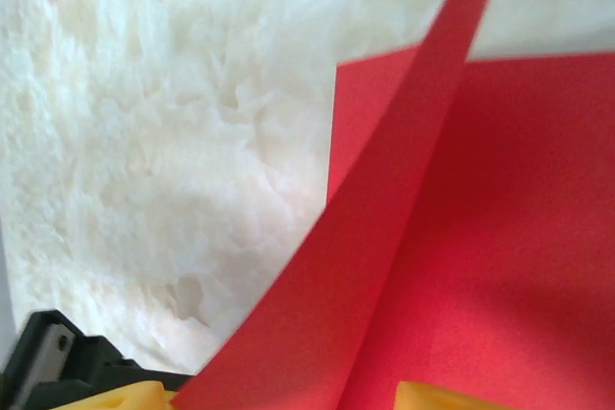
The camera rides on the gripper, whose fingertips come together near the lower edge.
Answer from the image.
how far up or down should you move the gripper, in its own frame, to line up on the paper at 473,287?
up: 1.5 centimeters

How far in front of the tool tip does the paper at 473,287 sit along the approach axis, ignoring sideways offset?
2.5 centimeters

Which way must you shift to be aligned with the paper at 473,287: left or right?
right

